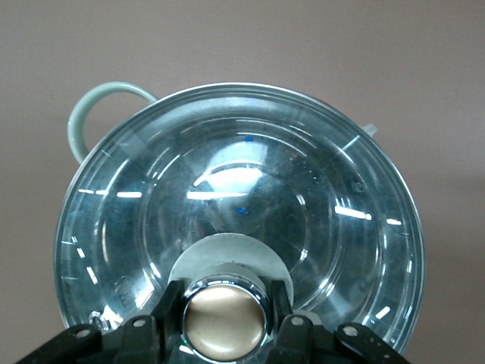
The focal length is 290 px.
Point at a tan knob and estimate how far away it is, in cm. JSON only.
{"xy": [226, 321], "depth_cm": 13.7}
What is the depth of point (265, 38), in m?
0.309
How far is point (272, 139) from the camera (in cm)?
20.5
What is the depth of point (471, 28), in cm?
30.8
